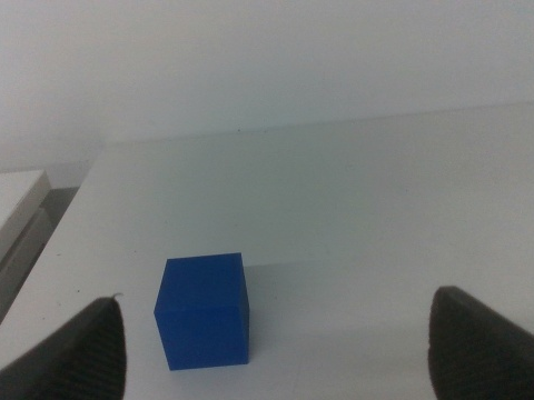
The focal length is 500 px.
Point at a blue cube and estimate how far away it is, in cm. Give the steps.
Position in the image: (201, 316)
Edges: (197, 256), (206, 366)
Span in pixels = sqrt((206 - 197)^2 + (366 - 256)^2) = 110 px
Actual span ≈ 6.8 cm
Depth = focal length * actual span / span in pixels = 500 * 6.8 / 110 = 30.9 cm
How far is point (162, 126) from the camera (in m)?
0.621
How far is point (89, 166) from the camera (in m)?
0.650
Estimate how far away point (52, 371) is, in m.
0.085
